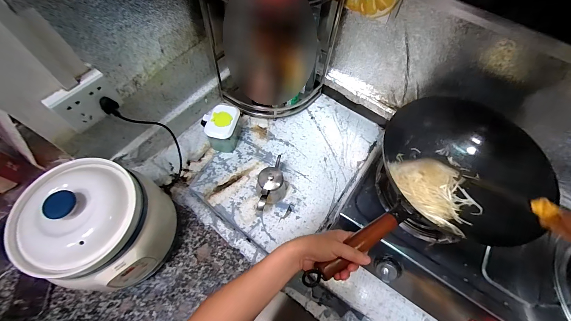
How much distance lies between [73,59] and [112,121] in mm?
154

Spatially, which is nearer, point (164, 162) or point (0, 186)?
point (0, 186)

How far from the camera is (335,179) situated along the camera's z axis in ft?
2.432

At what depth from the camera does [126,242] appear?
44.4cm

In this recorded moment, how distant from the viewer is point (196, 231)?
632 mm

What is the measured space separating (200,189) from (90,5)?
44.4cm

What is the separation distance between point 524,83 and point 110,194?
83.7 centimetres

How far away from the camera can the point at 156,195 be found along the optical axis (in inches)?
22.27

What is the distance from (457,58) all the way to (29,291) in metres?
1.066

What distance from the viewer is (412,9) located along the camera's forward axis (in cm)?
55.8

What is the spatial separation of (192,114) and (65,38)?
353mm

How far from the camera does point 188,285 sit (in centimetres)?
57.5

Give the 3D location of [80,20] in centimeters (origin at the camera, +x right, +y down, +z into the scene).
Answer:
(-33.6, -23.0, 41.6)

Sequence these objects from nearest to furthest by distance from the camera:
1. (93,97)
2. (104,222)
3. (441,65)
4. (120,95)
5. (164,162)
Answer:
(104,222) < (93,97) < (120,95) < (441,65) < (164,162)

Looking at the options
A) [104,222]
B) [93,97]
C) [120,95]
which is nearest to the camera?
[104,222]

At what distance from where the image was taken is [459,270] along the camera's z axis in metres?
0.523

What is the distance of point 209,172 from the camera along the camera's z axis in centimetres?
72.0

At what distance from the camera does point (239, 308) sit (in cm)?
35.3

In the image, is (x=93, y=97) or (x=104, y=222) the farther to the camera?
(x=93, y=97)

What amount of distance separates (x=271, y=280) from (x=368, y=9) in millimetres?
634

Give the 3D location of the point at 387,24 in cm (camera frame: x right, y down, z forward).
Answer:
(24.7, -32.8, 61.5)

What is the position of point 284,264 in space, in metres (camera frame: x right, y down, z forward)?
(-0.002, 0.154, 0.375)

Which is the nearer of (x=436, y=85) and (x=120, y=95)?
(x=120, y=95)
